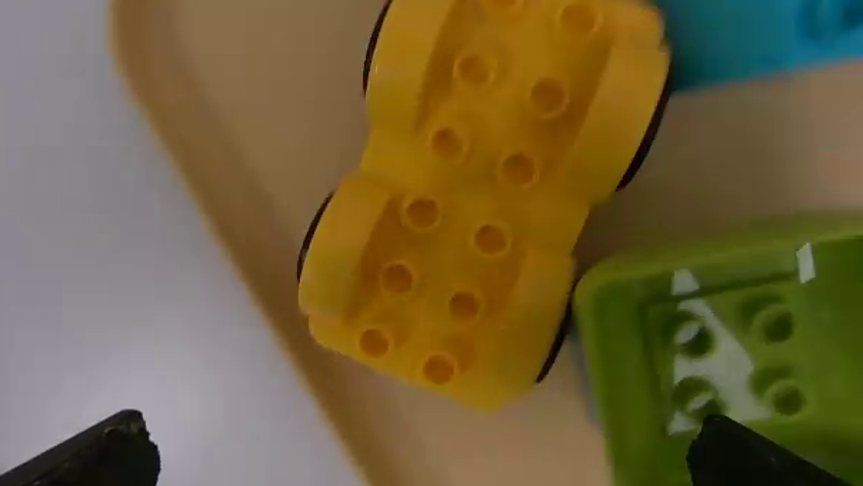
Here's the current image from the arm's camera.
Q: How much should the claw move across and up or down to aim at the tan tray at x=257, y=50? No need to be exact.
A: Left 4 cm, up 5 cm
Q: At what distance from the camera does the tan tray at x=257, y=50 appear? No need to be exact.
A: ~15 cm
